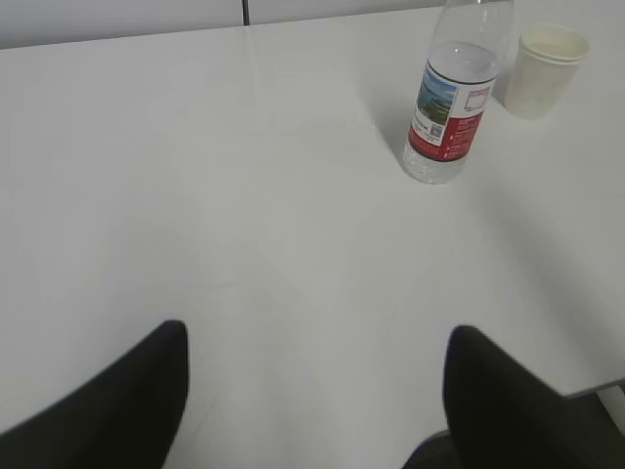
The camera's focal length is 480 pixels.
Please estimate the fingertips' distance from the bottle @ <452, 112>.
33.8cm.
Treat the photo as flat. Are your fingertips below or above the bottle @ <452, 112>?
Below.
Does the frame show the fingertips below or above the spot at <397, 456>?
Above.
